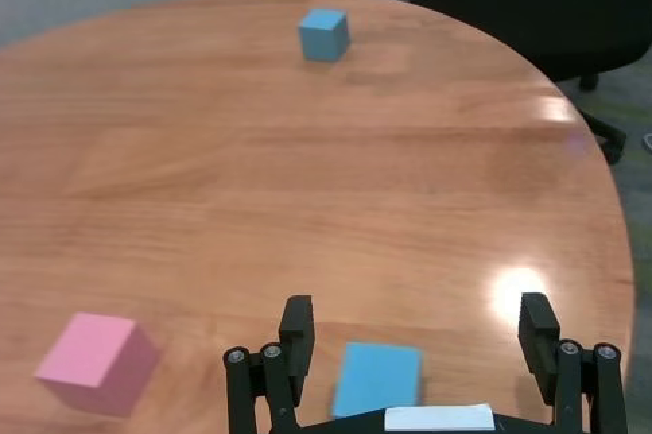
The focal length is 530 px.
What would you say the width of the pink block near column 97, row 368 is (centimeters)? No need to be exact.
4 cm
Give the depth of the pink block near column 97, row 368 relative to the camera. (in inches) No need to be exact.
8 in
